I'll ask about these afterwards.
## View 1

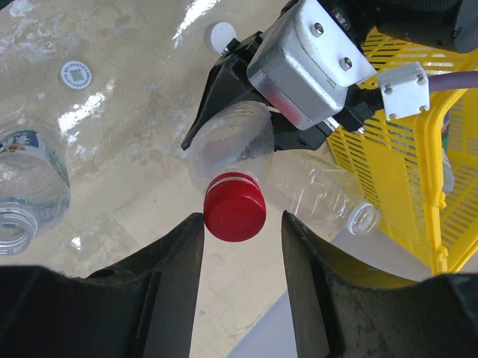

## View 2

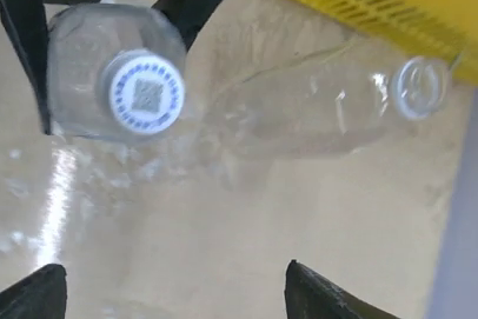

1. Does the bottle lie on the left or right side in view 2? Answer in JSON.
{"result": "left"}
